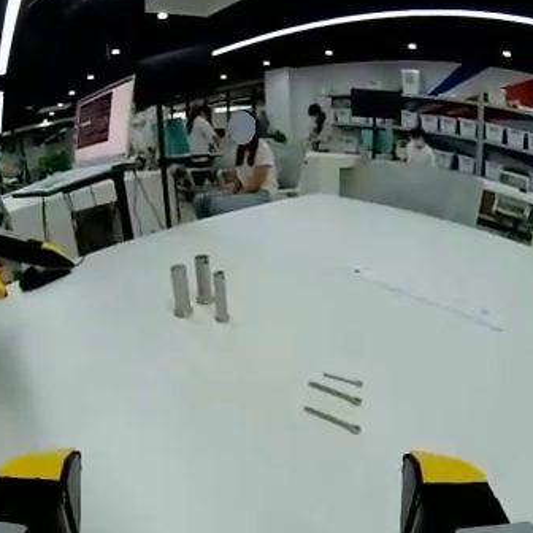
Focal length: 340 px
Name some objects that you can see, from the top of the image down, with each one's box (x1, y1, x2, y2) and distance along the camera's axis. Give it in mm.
- white storage bin: [401, 68, 420, 95]; 3780 mm
- computer monitor: [75, 76, 135, 168]; 805 mm
- white storage bin: [458, 117, 477, 140]; 3389 mm
- gray metal cylinder: [195, 254, 213, 305]; 429 mm
- gray metal cylinder: [171, 265, 192, 317]; 420 mm
- gray metal cylinder: [214, 270, 230, 322]; 408 mm

